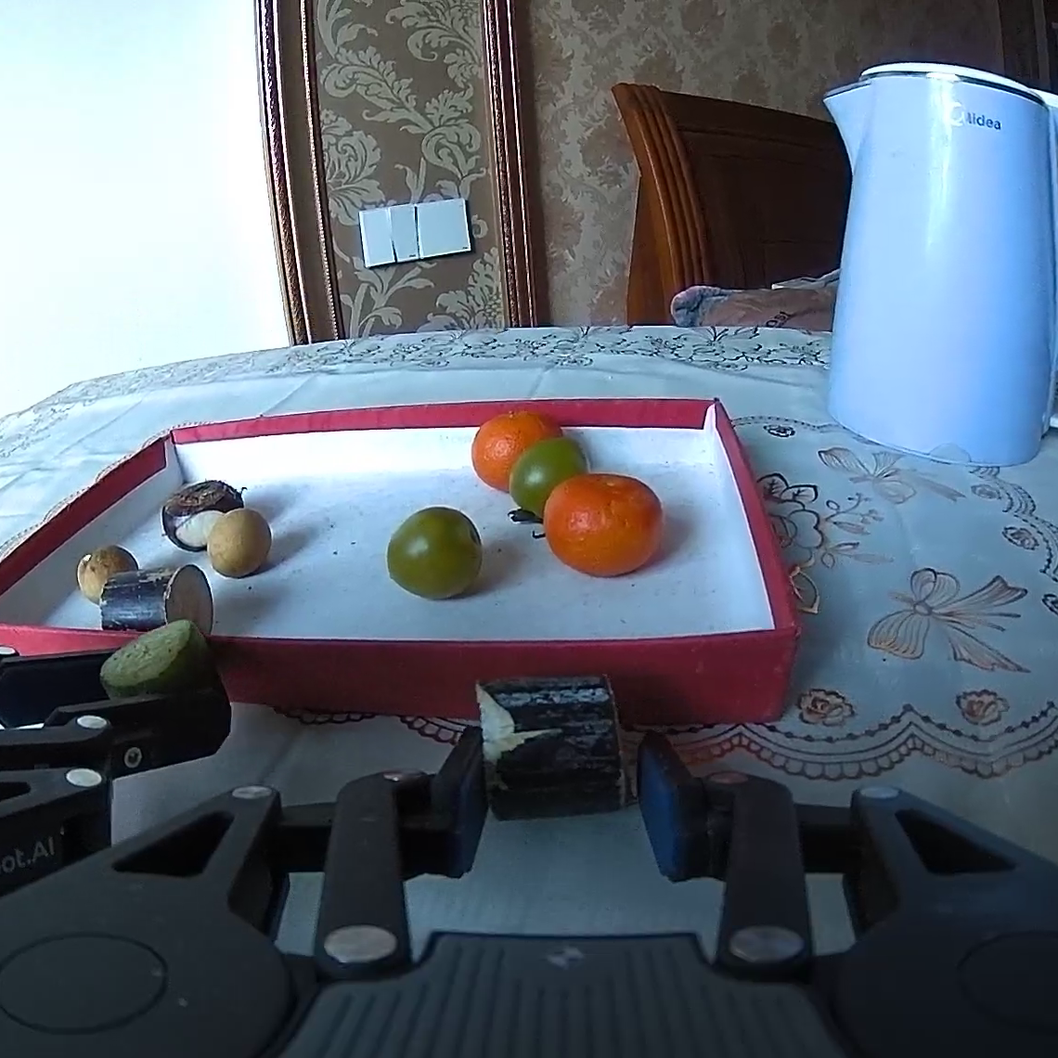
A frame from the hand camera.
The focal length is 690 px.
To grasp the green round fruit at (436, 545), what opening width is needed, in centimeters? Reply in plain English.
The width across the green round fruit at (436, 545) works out to 3.5 cm.
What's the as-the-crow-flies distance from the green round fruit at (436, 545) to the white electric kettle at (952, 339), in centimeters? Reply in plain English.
The real-world distance between the green round fruit at (436, 545) and the white electric kettle at (952, 339) is approximately 30.1 cm.
